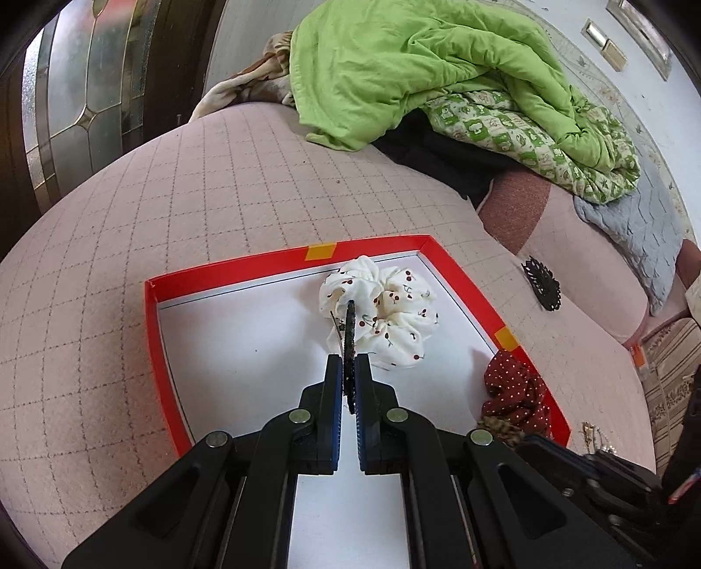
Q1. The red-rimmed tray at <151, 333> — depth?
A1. about 0.113 metres

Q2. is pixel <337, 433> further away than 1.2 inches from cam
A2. yes

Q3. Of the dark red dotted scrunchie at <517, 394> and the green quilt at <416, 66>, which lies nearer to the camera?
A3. the dark red dotted scrunchie

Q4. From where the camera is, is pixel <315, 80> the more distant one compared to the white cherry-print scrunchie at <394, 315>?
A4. yes

